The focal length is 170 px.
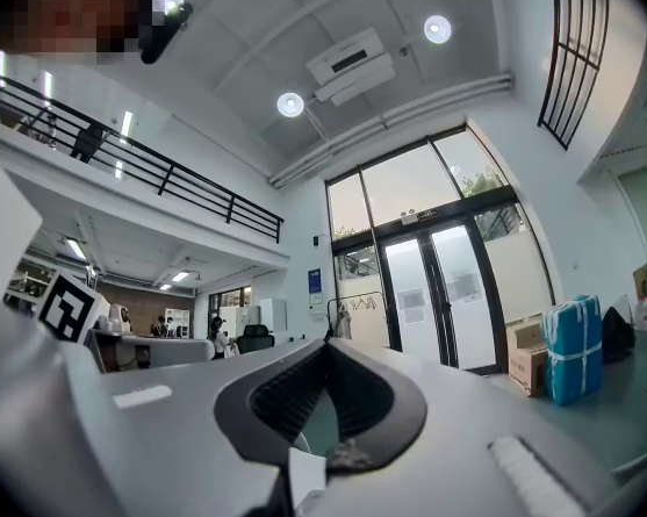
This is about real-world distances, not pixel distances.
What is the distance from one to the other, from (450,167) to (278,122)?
380.9 cm

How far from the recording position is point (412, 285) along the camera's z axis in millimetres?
2461

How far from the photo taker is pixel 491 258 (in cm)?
186.8

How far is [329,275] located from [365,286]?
0.661m

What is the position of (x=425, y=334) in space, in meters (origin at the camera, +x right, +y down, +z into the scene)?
(1.452, 1.091, 2.192)

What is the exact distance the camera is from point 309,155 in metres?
3.465

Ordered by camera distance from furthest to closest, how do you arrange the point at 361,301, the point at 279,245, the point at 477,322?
the point at 279,245, the point at 361,301, the point at 477,322

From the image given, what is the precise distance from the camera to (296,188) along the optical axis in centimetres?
411.3

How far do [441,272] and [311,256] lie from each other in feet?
7.345

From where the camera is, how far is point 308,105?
2712 millimetres

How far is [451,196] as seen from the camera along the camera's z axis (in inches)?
92.40

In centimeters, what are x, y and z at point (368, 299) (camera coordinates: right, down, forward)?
(72.1, 65.4, 272.2)

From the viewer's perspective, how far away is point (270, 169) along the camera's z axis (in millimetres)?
3968

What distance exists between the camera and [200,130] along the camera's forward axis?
104.03 inches

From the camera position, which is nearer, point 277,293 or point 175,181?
point 175,181

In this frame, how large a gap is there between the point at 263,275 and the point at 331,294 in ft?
6.114

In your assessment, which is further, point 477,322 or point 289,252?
point 289,252

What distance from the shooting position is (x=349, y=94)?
2.490 meters

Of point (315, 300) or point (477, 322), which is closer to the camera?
point (477, 322)

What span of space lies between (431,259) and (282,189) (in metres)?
3.852

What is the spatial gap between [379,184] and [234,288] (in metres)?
4.744

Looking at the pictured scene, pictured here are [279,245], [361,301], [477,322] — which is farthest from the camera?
[279,245]

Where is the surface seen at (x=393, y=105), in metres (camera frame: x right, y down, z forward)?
(1.484, -3.298, 2.868)
